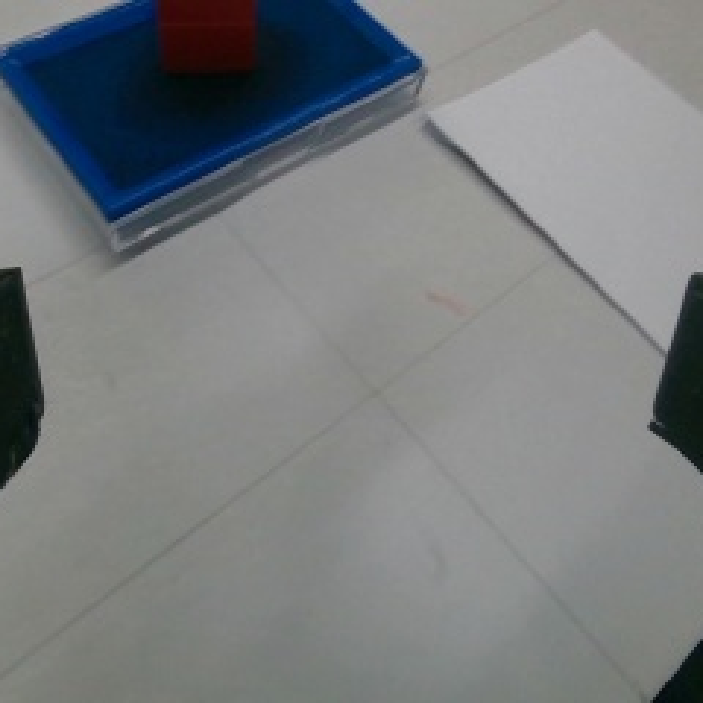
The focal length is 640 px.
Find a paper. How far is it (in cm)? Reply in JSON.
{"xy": [651, 191], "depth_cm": 24.1}
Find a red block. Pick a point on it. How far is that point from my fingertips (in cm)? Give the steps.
Where the fingertips would meet: at (332, 324), depth ≈ 10.8 cm
Red block: at (206, 33), depth ≈ 21.4 cm
Forward = object depth − fingertip depth = 21.4 − 10.8 = 10.6 cm
Right of the fingertips ≈ -3.8 cm
Down from the fingertips ≈ -10.3 cm
Straight-line distance = √(forward² + right² + down²) = √(10.6² + (-3.8)² + (-10.3)²) = 15.3 cm
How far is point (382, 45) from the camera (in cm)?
24.2
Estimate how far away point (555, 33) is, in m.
0.28
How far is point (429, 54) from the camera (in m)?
0.26
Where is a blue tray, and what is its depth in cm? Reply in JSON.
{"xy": [194, 109], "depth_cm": 21.8}
